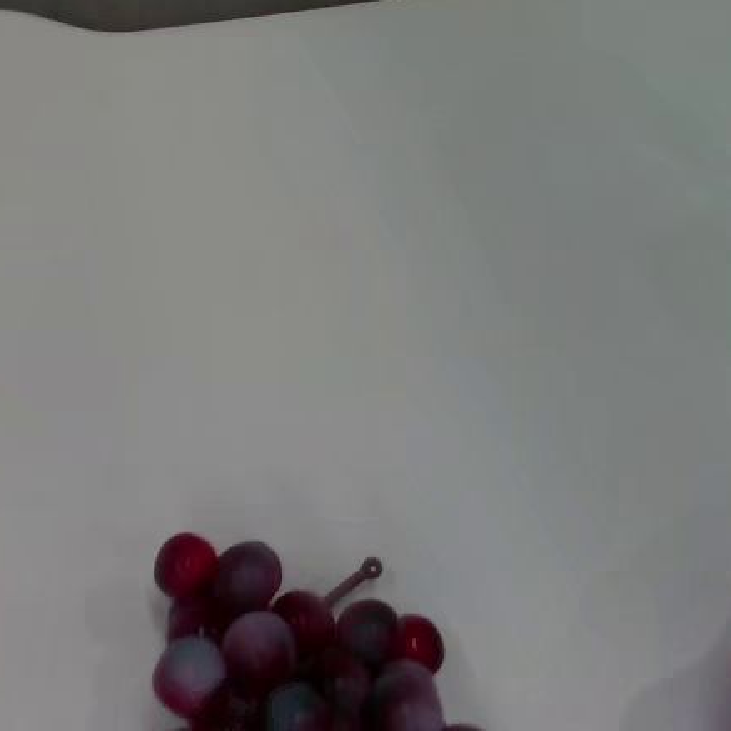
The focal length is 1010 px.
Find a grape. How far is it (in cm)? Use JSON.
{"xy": [259, 643], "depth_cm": 26.5}
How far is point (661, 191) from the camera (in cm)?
43.5
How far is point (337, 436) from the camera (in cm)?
35.3
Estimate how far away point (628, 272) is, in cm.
40.9
